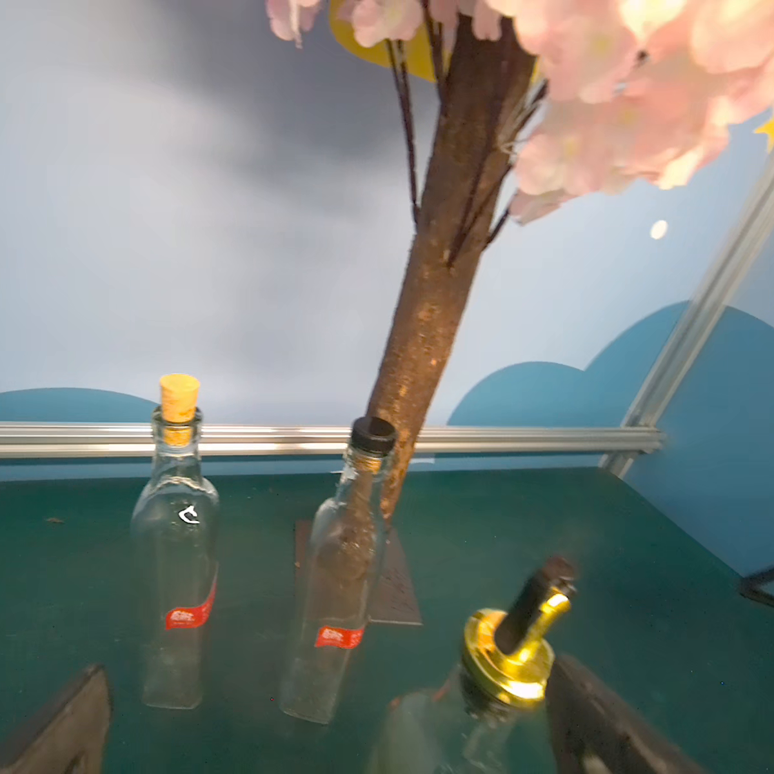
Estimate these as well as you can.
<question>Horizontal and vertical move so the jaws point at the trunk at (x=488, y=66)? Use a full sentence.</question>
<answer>You point straight at the trunk at (x=488, y=66) after moving 95 millimetres to the right and 147 millimetres up.</answer>
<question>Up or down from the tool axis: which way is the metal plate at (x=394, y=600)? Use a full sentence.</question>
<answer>To aim directly at the metal plate at (x=394, y=600), the end effector must shift, in its own frame, down.</answer>
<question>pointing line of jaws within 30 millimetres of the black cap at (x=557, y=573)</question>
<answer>no</answer>
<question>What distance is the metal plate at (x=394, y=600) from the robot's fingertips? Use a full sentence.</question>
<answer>The Euclidean distance from the gripper fingertips to the metal plate at (x=394, y=600) is 426 millimetres.</answer>
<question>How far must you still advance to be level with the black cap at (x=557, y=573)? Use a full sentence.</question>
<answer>To be level with the black cap at (x=557, y=573), the gripper must still advance 45 millimetres.</answer>
